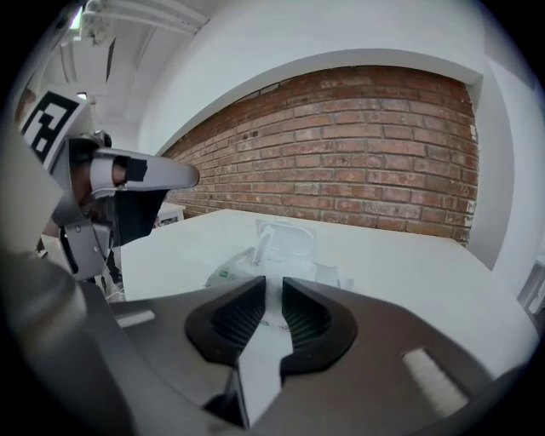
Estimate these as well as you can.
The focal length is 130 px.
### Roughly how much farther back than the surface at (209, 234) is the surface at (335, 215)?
7 centimeters

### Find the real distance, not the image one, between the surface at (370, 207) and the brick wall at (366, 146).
23 centimeters

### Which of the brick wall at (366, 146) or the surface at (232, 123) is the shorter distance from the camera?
The brick wall at (366, 146)

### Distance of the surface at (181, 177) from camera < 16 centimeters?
Yep

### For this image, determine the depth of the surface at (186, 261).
26 centimeters

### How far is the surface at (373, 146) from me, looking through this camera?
36 centimeters

